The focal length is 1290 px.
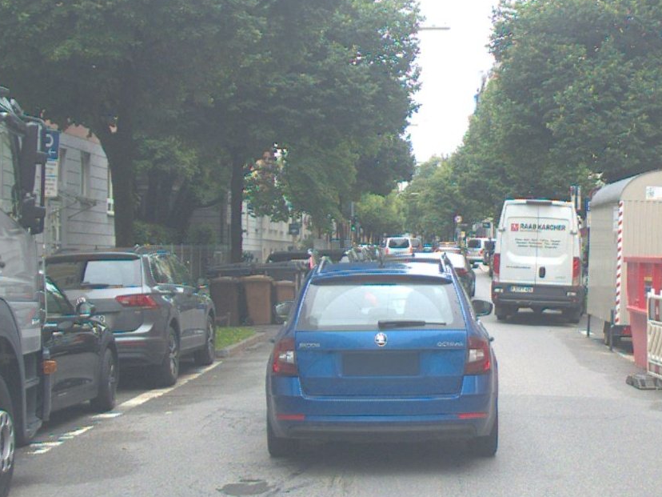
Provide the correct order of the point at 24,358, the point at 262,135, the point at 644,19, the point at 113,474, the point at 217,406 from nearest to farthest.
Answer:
the point at 24,358
the point at 113,474
the point at 217,406
the point at 262,135
the point at 644,19

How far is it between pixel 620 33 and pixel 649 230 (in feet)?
46.0

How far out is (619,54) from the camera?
1310 inches

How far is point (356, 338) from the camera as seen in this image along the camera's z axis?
28.8 ft

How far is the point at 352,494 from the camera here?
8.23 metres

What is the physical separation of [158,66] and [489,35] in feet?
50.6

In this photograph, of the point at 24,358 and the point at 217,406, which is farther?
the point at 217,406

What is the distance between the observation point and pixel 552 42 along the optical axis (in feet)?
112

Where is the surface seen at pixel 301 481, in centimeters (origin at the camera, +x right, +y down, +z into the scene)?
(-20, 149, 871)

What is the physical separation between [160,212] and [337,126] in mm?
22591

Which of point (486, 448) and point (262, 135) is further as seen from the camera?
point (262, 135)

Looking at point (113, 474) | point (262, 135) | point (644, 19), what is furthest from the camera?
point (644, 19)

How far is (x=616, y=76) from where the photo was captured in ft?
109

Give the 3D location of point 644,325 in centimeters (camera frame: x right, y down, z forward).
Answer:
(446, 105, 1816)

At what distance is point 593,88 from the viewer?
32812mm

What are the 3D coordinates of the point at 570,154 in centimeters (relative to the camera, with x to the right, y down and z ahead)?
(626, -236, 3348)

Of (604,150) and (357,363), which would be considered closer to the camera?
(357,363)

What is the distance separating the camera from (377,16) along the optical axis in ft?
105

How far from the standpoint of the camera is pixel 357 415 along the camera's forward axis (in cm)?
870

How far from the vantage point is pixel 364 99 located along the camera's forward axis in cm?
3087

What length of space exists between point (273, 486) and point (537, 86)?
1180 inches

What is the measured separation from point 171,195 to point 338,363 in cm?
4389

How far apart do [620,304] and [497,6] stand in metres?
18.0
